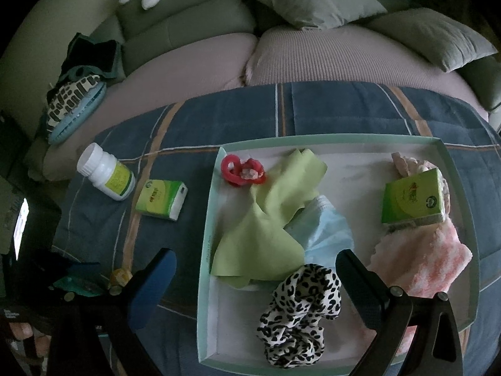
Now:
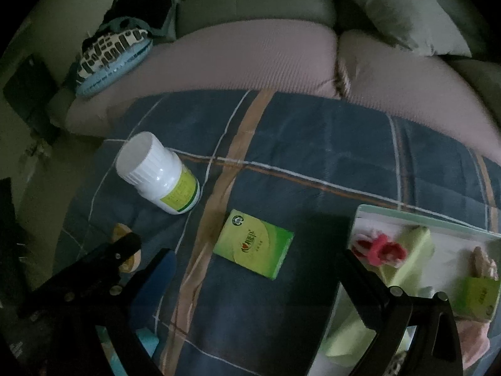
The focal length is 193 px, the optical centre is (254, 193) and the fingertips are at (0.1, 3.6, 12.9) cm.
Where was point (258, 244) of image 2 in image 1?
[159, 194]
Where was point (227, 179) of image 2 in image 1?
[149, 165]
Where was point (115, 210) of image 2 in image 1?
[85, 213]
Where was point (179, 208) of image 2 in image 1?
[120, 192]
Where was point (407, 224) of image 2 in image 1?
[282, 151]
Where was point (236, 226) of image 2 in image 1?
[148, 188]
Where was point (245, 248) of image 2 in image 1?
[152, 199]
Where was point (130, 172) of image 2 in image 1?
[83, 165]
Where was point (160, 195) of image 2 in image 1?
[104, 181]
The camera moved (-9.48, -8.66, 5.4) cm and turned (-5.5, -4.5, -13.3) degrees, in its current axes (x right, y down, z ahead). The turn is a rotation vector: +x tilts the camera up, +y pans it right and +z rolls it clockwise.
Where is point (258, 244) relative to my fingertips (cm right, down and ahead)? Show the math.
In image 1: (159, 194)
Lens distortion: small
Without the rotation = (159, 194) rotated by (5.5, 4.5, 13.3) degrees = (181, 156)
Parallax in y = 156 − 244 = -88 px
Pixels from centre = 156 − 193 = -37 px
Depth = (focal length × move down − pixels from centre × move ahead) / parallax = (193 × (-8.66) − (-37) × 5.4) / (-88) = (-1671.38 − (-199.8)) / (-88) = -1471.58 / (-88) = 16.7 cm
Right of the camera = (x − centre x) × depth / focal length = (258 − 254) × 16.7 / 193 = 0.3 cm
Down from the camera = (y − centre y) × depth / focal length = (244 − 193) × 16.7 / 193 = 4.4 cm
Offset = (right, down, depth) − fingertips = (0.3, 4.4, 16.7) − (0.1, 3.6, 12.9) = (0.2, 0.8, 3.8) cm
If I closed now, would that point be between the fingertips? no
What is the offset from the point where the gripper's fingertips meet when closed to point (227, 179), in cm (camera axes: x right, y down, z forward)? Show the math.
In image 1: (149, 165)
Lens distortion: too large to triangulate
Depth by eye ≈ 21.7 cm
Right of the camera = (x − centre x) × depth / focal length = (227 − 254) × 21.7 / 193 = -3.0 cm
Down from the camera = (y − centre y) × depth / focal length = (179 − 193) × 21.7 / 193 = -1.6 cm
Offset = (right, down, depth) − fingertips = (-3.0, -1.6, 21.7) − (0.1, 3.6, 12.9) = (-3.1, -5.2, 8.8) cm
If I closed now, would that point be between the fingertips? no
